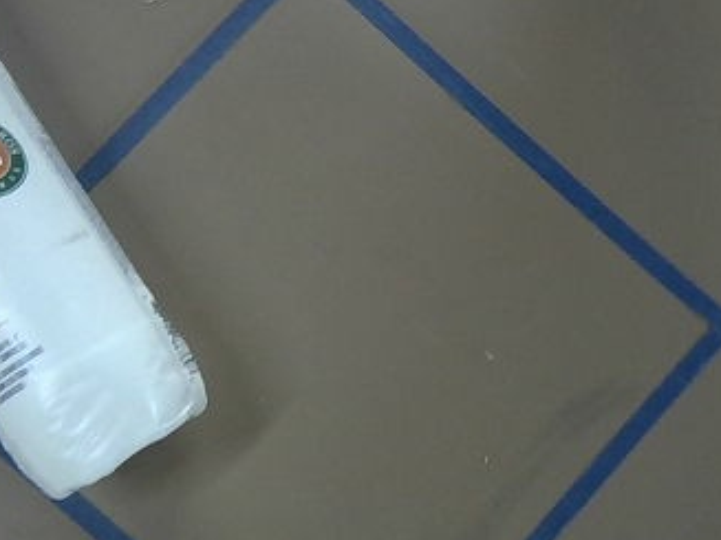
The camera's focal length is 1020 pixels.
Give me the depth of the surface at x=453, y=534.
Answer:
424 millimetres
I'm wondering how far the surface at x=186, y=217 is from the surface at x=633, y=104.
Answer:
199 millimetres
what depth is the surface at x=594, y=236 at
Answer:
441 millimetres
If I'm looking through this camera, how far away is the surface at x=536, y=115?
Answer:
444 millimetres
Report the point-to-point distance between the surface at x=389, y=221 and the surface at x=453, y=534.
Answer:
134 millimetres
